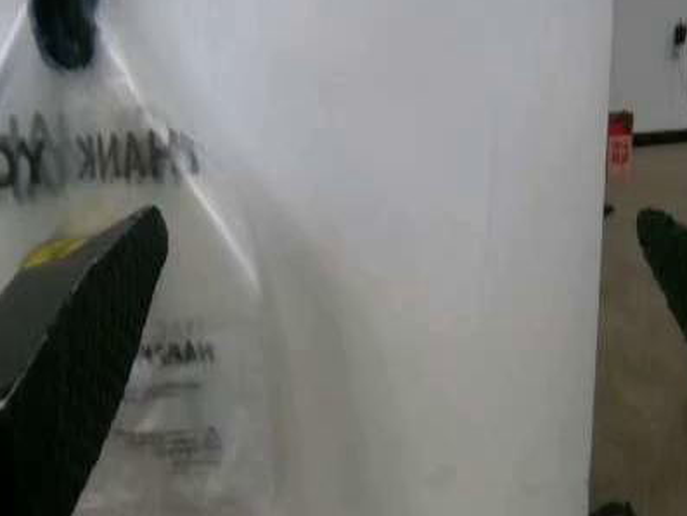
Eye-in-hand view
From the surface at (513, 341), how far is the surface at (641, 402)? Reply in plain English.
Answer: The segment joining the surface at (513, 341) and the surface at (641, 402) has a length of 585 millimeters.
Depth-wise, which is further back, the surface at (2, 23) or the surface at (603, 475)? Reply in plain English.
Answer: Between the surface at (603, 475) and the surface at (2, 23), the one that lies farther from the camera is the surface at (603, 475).
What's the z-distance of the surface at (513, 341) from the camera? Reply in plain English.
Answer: From where the picture was taken, the surface at (513, 341) is about 606 millimeters away.
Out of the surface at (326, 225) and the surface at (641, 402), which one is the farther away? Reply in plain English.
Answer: Comparing the surface at (326, 225) with the surface at (641, 402), the object at greater depth is the surface at (641, 402).
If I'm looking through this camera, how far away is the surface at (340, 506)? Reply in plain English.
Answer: The camera is separated from the surface at (340, 506) by 631 millimeters.
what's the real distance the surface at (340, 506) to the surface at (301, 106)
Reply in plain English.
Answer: The surface at (301, 106) lies at a distance from the surface at (340, 506) of about 331 millimeters.
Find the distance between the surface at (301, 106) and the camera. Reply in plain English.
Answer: From the viewpoint of this photo, the surface at (301, 106) is 533 millimeters away.
